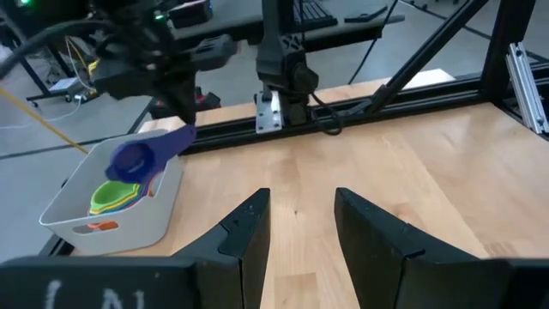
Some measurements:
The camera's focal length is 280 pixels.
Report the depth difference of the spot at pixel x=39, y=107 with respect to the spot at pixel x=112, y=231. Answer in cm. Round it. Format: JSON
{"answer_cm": 326}

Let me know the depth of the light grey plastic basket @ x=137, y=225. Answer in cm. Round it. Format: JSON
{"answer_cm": 35}

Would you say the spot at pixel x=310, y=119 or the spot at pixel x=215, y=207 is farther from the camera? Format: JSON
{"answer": "spot at pixel x=310, y=119"}

